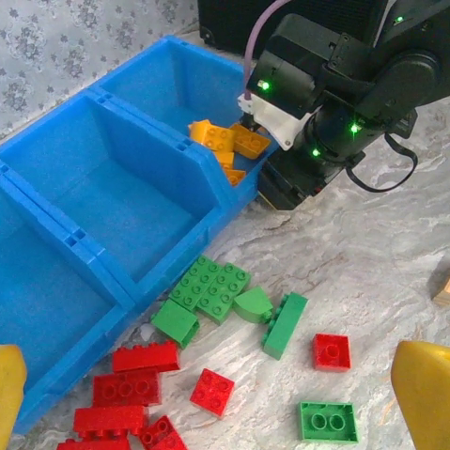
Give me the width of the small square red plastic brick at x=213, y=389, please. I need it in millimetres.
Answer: I'd say 31 millimetres.
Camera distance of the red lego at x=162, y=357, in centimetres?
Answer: About 35.9 centimetres.
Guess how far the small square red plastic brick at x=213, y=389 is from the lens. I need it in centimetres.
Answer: Roughly 33.3 centimetres.
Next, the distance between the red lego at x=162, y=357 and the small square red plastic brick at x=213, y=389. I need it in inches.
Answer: Around 2.3 inches.
